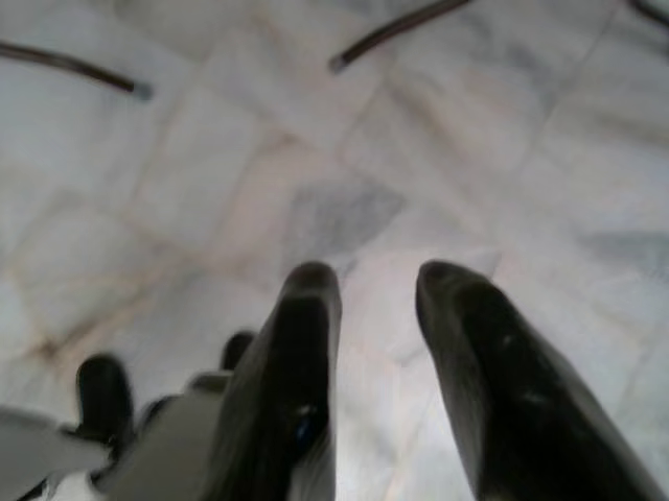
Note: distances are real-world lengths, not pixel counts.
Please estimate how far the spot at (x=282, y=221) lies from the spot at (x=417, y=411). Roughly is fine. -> approx. 37 centimetres
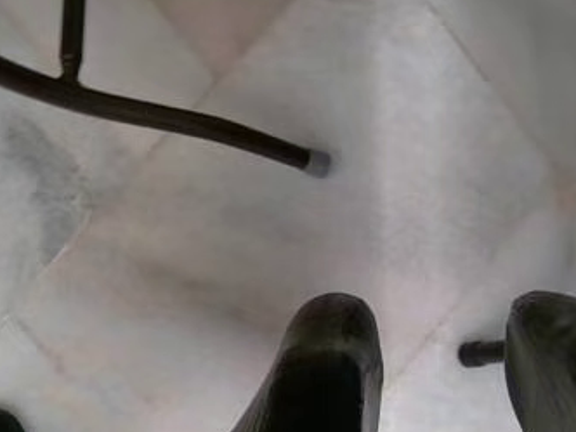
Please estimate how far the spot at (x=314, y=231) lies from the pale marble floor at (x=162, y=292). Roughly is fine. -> approx. 16 centimetres
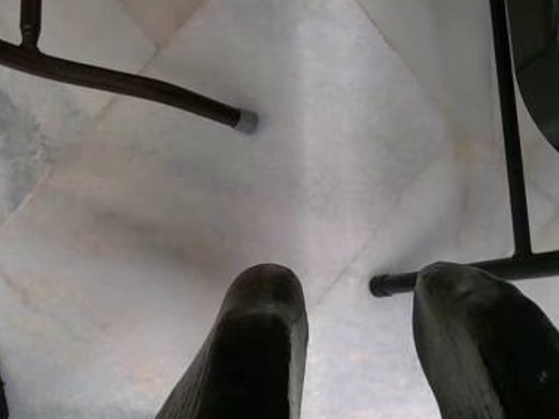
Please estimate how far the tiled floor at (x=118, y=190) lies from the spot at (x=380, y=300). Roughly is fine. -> approx. 32 centimetres
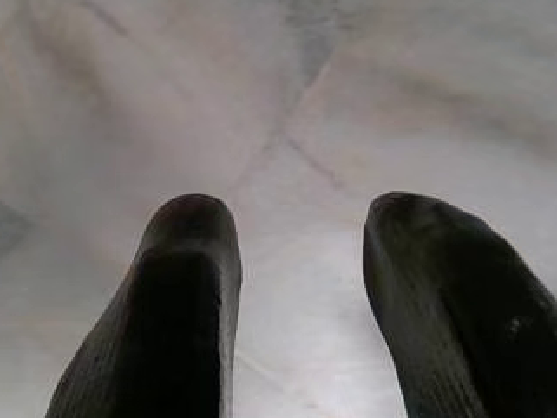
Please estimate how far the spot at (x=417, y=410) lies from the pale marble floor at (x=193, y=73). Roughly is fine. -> approx. 62 centimetres
